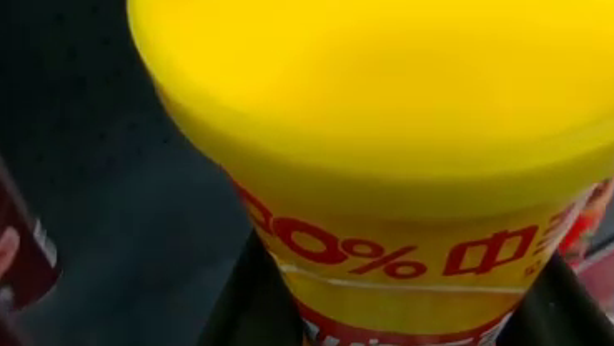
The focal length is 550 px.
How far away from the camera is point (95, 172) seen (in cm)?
47.2

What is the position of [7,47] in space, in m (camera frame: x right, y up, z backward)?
(-0.205, 0.085, -0.401)

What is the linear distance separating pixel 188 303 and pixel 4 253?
113 millimetres

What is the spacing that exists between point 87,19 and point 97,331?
22.5 cm

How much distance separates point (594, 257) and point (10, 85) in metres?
0.432

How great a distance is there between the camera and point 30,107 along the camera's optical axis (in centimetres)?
42.7

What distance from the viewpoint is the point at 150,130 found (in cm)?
48.2

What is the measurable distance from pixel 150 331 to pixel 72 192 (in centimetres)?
17.0

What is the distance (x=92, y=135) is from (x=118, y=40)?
8.0cm

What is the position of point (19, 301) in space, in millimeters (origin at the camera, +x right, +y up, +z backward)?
(-186, -85, -361)

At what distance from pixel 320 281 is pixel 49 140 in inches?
16.90

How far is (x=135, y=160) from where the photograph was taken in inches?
19.10

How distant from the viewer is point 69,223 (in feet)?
1.411

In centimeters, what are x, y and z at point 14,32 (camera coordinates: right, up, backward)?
(-19.9, 9.5, -39.9)

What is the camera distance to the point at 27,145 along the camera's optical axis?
43.8 cm

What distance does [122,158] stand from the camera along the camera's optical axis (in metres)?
0.481

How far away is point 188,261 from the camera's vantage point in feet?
1.280

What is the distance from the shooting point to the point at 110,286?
377mm
